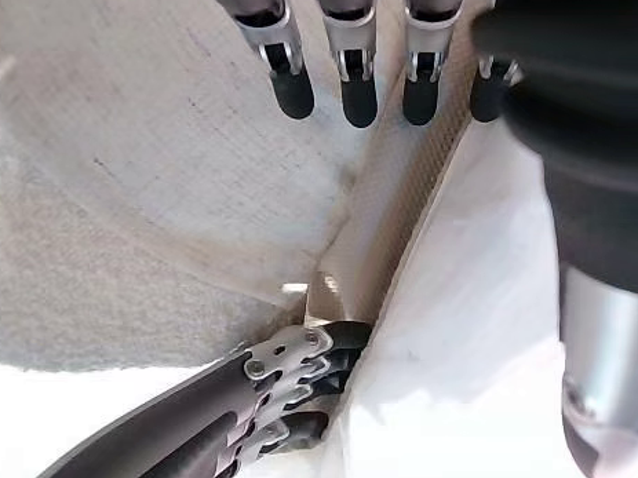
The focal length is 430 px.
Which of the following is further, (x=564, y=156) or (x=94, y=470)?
(x=94, y=470)

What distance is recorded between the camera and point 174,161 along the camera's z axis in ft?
0.570

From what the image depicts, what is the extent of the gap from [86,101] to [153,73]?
25 millimetres

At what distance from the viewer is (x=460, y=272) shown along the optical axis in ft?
0.596

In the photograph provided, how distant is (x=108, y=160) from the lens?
16.8 centimetres

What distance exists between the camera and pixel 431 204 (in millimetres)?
178

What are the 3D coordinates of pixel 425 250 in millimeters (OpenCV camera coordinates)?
(46, 5, 183)

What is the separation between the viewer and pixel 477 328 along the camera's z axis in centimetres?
18.9

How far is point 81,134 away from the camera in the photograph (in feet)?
0.535

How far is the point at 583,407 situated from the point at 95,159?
0.170 metres

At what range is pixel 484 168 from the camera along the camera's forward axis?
0.168 m

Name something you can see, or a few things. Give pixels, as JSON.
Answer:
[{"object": "cream cover", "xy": [77, 150]}]

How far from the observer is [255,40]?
129mm

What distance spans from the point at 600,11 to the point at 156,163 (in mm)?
158

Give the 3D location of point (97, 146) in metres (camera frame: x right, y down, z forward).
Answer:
(-0.080, -0.034, 0.166)

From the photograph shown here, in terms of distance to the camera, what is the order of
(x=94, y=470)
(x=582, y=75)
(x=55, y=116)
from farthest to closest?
(x=55, y=116) > (x=94, y=470) > (x=582, y=75)

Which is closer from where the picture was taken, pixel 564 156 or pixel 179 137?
pixel 564 156

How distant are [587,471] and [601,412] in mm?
19
